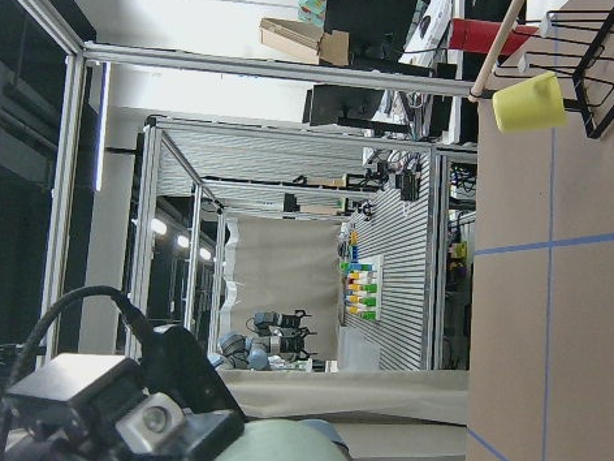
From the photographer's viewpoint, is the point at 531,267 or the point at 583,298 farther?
the point at 531,267

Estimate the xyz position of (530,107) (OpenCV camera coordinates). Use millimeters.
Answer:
(296, -163, 777)

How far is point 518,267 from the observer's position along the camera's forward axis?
43.58 inches

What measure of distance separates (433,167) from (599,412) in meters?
1.350

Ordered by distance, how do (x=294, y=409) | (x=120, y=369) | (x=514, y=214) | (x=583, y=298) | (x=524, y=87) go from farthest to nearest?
(x=294, y=409) → (x=514, y=214) → (x=583, y=298) → (x=524, y=87) → (x=120, y=369)

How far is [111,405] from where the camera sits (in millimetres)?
238

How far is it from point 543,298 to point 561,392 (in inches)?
6.27

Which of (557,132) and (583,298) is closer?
(583,298)

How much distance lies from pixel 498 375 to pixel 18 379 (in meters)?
1.041

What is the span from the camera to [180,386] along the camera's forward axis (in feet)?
1.194

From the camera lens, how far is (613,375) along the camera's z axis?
764 mm

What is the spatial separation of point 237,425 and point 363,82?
1.274m

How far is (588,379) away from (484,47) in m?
0.734

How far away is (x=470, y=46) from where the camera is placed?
4.080 feet

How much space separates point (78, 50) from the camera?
4.318 feet

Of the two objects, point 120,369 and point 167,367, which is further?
point 167,367

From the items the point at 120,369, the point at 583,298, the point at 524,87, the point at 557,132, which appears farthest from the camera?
the point at 557,132

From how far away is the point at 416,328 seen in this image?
2118 millimetres

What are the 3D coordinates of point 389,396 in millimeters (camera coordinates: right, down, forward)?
(256, 514, 1846)

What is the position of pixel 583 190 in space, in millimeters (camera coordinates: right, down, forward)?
(413, -59, 871)

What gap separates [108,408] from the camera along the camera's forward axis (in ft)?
0.776

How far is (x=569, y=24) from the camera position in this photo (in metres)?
0.948

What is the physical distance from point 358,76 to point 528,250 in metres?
0.592
